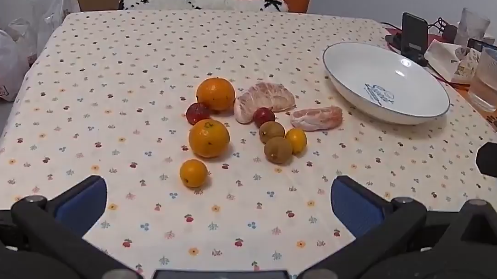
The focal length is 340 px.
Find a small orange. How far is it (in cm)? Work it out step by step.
Pixel: (193, 172)
Edge pixels: (193, 159), (193, 189)
Size in the image = 189 - 159 = 30 px
Actual size ≈ 2.7 cm
Depth = focal length × actual size / size in the image = 340 × 2.7 / 30 = 30.6 cm
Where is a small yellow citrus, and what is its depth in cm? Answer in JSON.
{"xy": [296, 140], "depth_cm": 34.8}
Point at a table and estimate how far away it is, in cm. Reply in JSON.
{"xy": [384, 158], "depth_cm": 36.0}
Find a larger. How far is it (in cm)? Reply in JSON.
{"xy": [263, 99], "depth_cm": 40.9}
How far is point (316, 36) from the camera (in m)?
0.636
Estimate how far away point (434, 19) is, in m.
1.091
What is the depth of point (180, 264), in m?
0.235
